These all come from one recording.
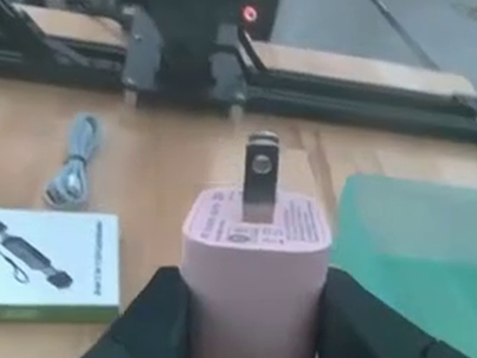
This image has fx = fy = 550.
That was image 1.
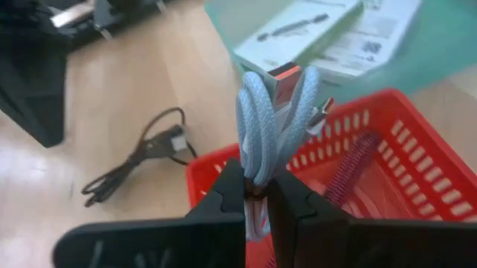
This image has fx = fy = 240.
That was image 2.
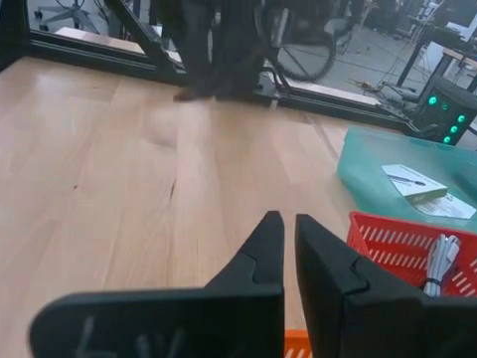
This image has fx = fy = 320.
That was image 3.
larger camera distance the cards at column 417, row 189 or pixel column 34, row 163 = cards at column 417, row 189
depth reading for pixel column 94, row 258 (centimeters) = 25.8
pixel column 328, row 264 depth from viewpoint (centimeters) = 6.9
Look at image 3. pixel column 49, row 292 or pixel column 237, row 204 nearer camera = pixel column 49, row 292
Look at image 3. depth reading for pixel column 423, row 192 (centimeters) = 39.8
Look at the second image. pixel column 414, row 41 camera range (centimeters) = 23.7
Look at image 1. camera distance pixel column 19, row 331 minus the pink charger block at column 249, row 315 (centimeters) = 21.3
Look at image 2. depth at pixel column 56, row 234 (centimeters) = 24.3
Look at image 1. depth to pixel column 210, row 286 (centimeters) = 9.5
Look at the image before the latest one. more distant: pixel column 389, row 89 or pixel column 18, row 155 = pixel column 18, row 155
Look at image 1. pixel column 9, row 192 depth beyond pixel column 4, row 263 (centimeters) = 7.5
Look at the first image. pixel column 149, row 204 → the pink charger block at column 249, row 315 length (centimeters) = 34.1
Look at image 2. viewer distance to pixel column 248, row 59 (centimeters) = 25.5
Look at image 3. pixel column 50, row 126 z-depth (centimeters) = 38.5
